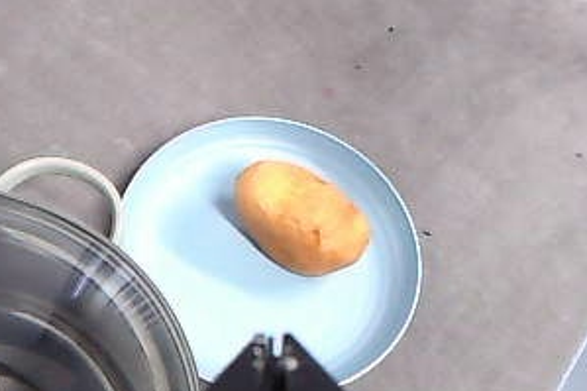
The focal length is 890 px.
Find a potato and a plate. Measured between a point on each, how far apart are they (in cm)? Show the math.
Potato: pixel (305, 223), depth ~ 55.5 cm
Plate: pixel (230, 295), depth ~ 57.8 cm
Offset across the image ~ 6.8 cm
Depth offset = 57.8 - 55.5 = 2.3 cm
Total distance = sqrt(offset across the image**2 + depth offset**2) = sqrt(6.8**2 + 2.3**2) = 7.2 cm
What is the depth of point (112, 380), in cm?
44.6
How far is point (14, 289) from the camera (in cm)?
45.3
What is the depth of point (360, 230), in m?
0.565
